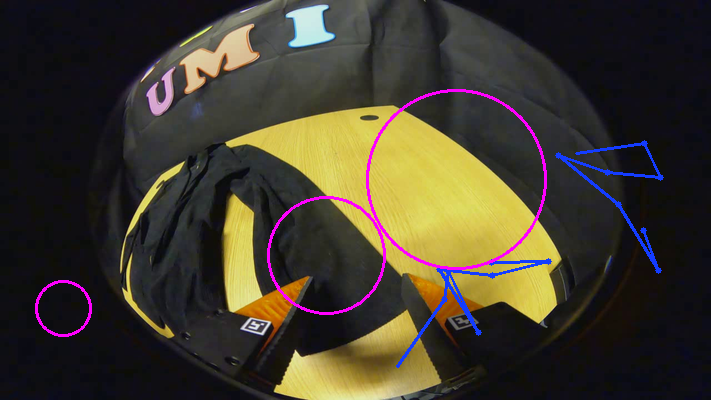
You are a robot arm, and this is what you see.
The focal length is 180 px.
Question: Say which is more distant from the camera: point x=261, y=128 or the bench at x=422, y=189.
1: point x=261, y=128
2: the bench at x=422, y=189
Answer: 1

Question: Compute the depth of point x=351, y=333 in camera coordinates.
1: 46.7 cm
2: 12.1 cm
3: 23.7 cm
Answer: 2

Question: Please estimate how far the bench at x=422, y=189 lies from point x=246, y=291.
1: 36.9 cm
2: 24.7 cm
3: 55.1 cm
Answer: 2

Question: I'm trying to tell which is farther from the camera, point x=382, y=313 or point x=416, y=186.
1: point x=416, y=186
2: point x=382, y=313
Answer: 1

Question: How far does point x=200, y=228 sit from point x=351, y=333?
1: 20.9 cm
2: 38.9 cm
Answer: 1

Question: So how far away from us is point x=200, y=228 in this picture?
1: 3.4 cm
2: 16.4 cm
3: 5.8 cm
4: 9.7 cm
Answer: 2

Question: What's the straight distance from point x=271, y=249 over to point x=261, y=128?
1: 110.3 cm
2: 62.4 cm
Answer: 2

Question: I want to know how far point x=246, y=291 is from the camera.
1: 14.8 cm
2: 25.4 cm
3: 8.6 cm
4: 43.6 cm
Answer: 1

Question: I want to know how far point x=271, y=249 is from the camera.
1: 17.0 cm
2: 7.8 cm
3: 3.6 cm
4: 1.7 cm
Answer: 1

